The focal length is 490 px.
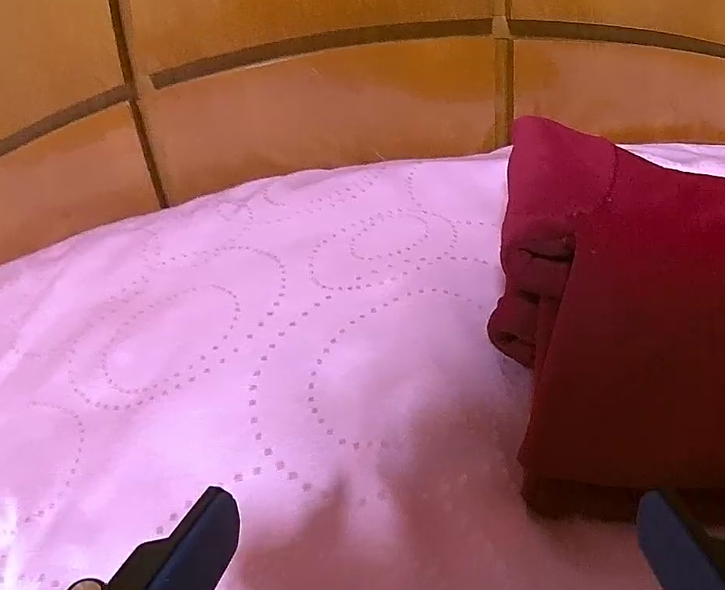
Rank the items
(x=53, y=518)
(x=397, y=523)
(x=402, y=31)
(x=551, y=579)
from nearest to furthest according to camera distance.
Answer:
(x=551, y=579) → (x=397, y=523) → (x=53, y=518) → (x=402, y=31)

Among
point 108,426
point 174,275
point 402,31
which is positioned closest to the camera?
point 108,426

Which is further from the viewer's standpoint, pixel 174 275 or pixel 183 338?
pixel 174 275

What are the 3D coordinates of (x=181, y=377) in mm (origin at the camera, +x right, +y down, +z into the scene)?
(-102, 43, 256)

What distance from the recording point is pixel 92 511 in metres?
0.19

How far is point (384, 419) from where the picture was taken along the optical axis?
20.7 cm

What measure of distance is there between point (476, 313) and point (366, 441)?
0.10 metres

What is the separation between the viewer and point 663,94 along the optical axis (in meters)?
0.47

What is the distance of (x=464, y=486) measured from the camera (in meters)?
0.17

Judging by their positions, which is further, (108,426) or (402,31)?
(402,31)

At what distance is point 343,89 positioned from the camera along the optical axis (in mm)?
473

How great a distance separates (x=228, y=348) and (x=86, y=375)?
0.10 m

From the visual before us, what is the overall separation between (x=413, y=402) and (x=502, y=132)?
0.40 metres

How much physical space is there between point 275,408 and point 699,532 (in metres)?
0.19

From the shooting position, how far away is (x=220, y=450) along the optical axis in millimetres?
208

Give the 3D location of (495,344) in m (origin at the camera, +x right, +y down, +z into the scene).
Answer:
(0.063, 0.024, 0.225)

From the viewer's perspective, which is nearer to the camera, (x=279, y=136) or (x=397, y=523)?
(x=397, y=523)

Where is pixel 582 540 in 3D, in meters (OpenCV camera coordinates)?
(0.076, 0.086, 0.141)

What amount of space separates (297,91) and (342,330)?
31.6 centimetres

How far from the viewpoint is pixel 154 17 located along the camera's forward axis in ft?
1.33

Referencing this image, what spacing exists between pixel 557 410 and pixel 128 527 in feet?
0.61

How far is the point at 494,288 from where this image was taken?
26.9 cm

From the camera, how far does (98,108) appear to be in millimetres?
451
